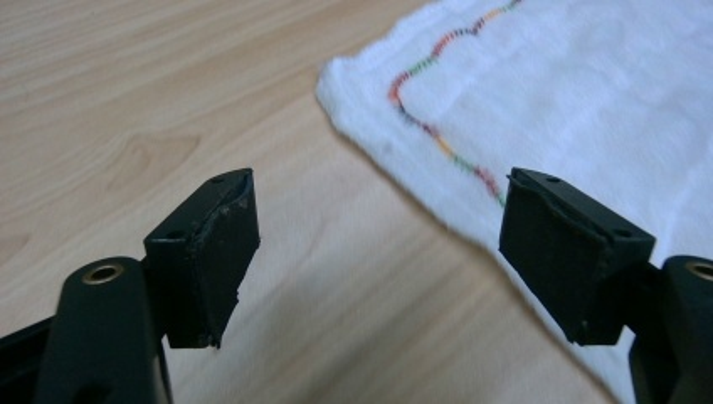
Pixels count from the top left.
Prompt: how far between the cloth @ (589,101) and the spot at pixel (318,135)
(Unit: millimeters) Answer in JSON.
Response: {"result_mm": 127}

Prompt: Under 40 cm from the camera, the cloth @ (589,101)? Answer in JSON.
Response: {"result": true}

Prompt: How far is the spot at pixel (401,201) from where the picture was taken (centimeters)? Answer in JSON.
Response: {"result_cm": 13.8}

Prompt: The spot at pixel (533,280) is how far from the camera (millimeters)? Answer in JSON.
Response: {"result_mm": 88}

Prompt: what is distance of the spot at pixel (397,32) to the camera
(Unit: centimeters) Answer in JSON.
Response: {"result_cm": 18.7}

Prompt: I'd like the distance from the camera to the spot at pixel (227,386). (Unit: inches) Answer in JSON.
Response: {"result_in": 4.1}

